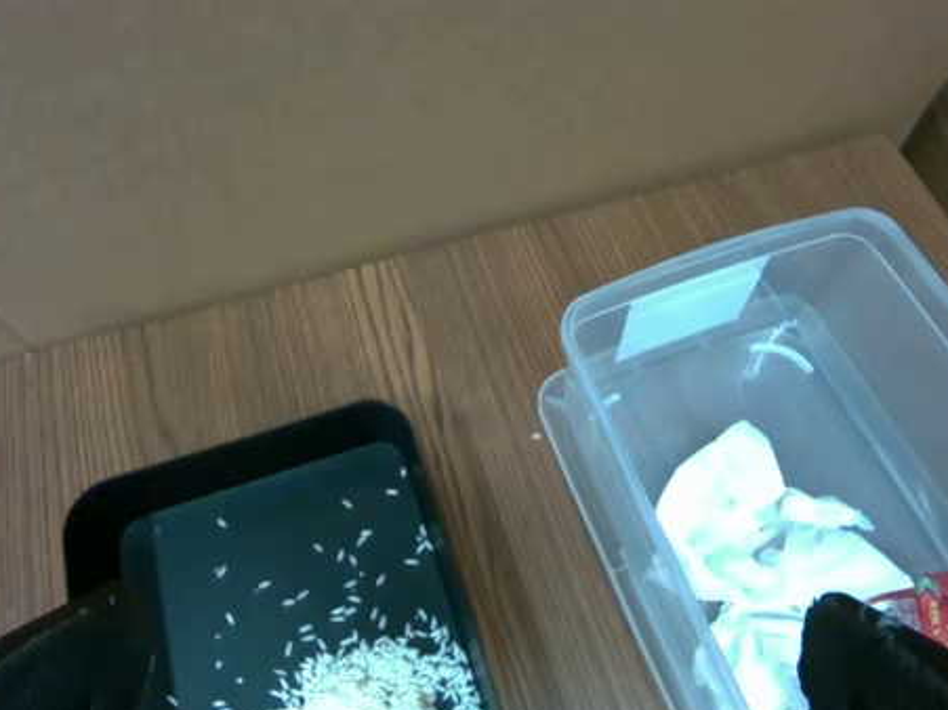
Tool tip moves 10 cm along its heading. Still short of the black tray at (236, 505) afterwards?
Answer: yes
Does the black tray lie left or right of the jaws?
Answer: left
